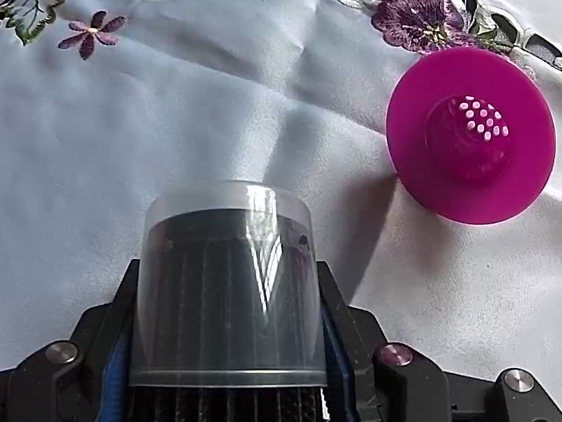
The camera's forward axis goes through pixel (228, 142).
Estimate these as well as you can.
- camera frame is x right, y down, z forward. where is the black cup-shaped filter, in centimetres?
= (0.0, 2.3, 8.1)
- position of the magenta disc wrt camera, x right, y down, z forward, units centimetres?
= (7.2, -1.2, 11.1)
